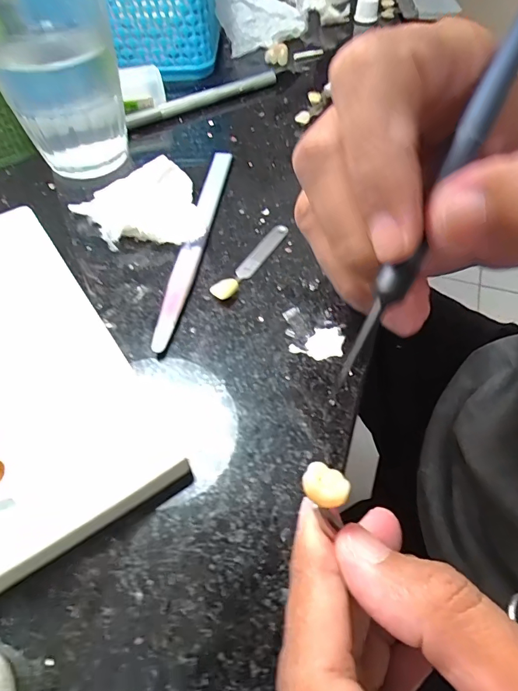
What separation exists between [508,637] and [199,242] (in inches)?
6.67

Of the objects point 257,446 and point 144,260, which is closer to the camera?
point 257,446

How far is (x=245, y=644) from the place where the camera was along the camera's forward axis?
109 millimetres

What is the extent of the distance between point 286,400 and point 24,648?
0.100m

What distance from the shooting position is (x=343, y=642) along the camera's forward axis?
0.092 meters

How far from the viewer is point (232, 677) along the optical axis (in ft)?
0.345

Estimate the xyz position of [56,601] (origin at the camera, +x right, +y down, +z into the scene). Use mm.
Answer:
(-55, 69, 116)

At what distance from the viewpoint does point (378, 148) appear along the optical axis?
0.096 m

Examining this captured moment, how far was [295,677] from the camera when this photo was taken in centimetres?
8.8

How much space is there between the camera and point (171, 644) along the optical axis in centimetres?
10.9

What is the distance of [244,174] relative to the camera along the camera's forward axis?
236 millimetres

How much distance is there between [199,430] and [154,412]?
0.017m

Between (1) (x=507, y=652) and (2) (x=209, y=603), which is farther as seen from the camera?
(2) (x=209, y=603)

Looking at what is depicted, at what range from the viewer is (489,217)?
0.326 ft

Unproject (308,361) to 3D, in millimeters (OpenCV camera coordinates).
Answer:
(19, 6, 161)

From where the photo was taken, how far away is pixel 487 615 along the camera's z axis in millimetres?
92

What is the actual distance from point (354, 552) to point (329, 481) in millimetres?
18

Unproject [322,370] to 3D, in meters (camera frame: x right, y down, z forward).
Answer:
(0.024, 0.009, 0.158)

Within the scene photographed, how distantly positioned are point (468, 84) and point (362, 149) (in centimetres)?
4.0

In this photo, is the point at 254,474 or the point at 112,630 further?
the point at 254,474

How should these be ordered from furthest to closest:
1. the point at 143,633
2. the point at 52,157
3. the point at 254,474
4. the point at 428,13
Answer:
the point at 428,13
the point at 52,157
the point at 254,474
the point at 143,633

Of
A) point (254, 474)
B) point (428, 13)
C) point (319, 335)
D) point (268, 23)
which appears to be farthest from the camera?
point (428, 13)

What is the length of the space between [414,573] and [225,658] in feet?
0.170
